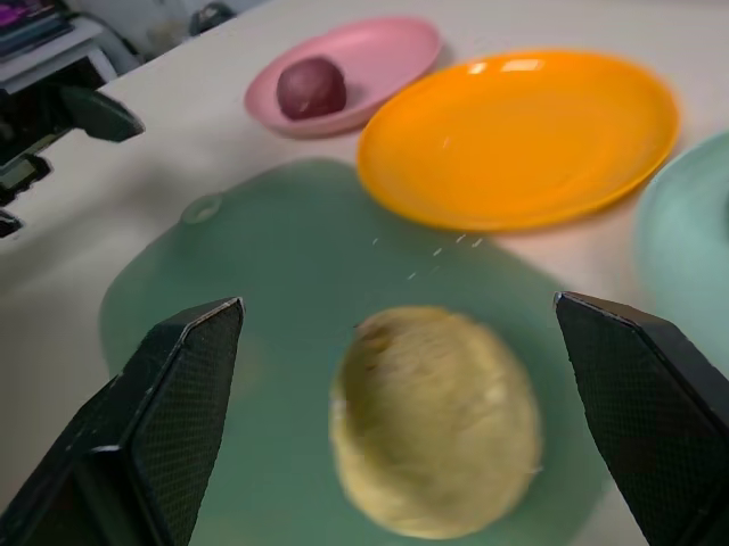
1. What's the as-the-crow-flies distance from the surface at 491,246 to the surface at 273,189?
7.1 inches
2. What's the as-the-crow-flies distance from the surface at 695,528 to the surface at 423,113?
13.0 inches
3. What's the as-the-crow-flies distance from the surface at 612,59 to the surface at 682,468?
12.1 inches
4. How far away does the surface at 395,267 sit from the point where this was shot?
10.2 inches
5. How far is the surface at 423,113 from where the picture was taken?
13.8 inches
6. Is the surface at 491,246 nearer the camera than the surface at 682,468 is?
no
